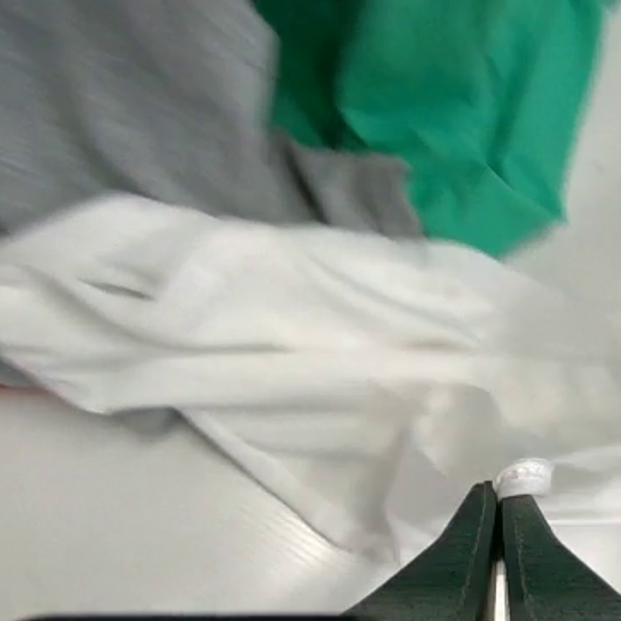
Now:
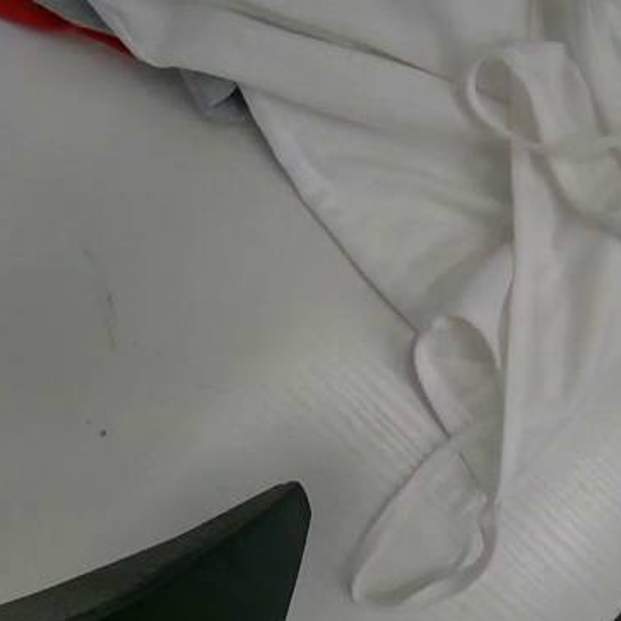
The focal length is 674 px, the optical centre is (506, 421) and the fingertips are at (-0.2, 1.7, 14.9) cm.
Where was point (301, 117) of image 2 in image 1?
[240, 416]
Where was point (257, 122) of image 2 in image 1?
[200, 429]
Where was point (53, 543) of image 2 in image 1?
out of view
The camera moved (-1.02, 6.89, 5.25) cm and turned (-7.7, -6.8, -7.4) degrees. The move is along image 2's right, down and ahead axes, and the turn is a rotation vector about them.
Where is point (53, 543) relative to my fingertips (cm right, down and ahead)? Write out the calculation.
Match in image 1: out of view, so can't triangulate
Depth ≈ 24.3 cm
Right of the camera ≈ -16.6 cm
Down from the camera ≈ 4.5 cm
From the fingertips = (right, down, depth) − fingertips = (-16.6, 4.5, 24.3) − (-0.2, 1.7, 14.9) = (-16.4, 2.8, 9.4) cm
Between the fingers? no
